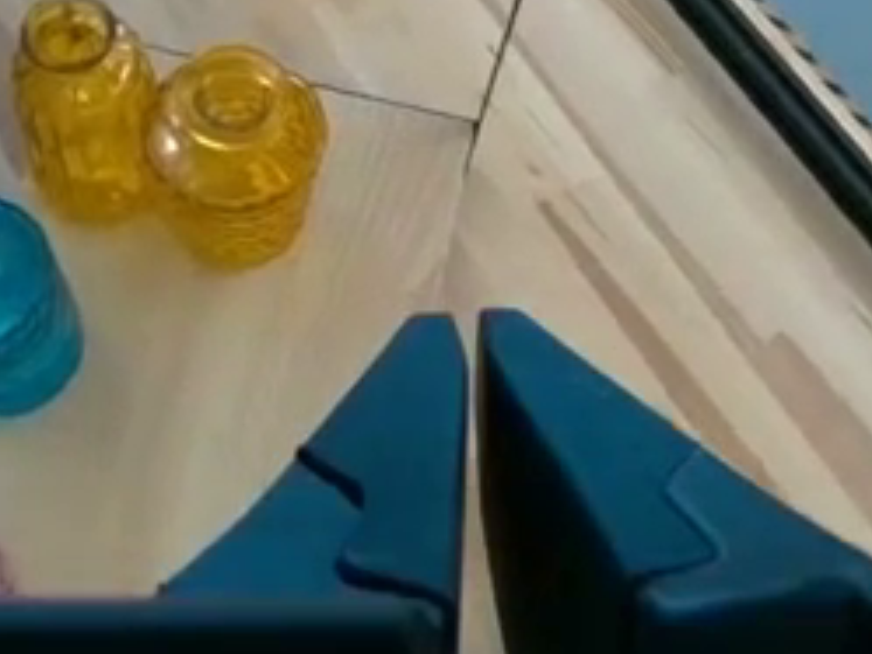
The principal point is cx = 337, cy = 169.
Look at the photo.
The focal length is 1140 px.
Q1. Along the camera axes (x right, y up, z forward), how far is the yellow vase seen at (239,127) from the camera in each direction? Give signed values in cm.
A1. [-4.4, 1.4, 42.8]

